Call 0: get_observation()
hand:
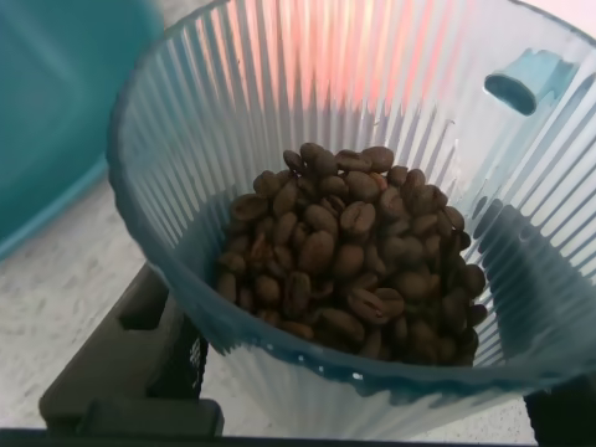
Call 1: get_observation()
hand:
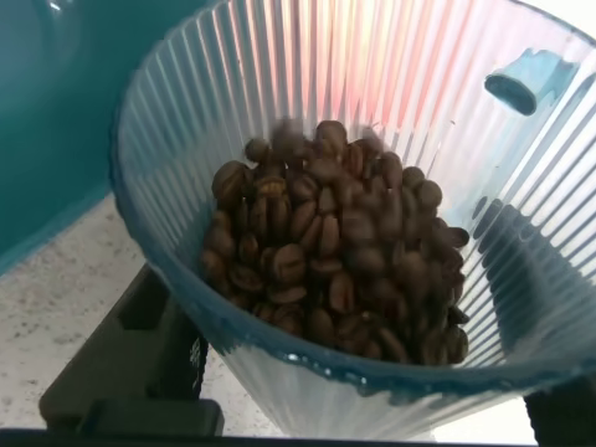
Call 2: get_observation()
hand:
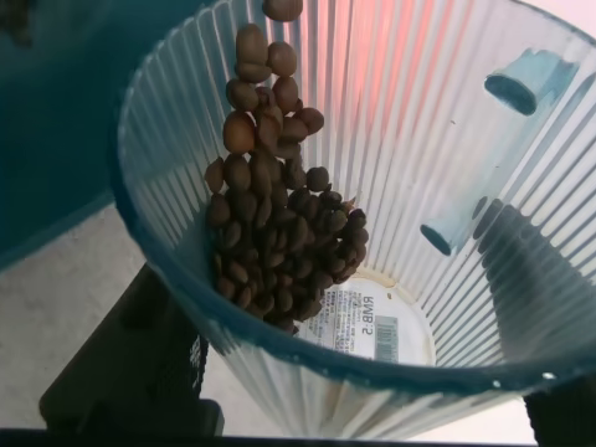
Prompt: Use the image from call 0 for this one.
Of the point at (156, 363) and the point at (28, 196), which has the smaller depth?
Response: The point at (156, 363)

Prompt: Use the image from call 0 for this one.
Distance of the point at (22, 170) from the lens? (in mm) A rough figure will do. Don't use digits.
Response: Two hundred forty millimetres

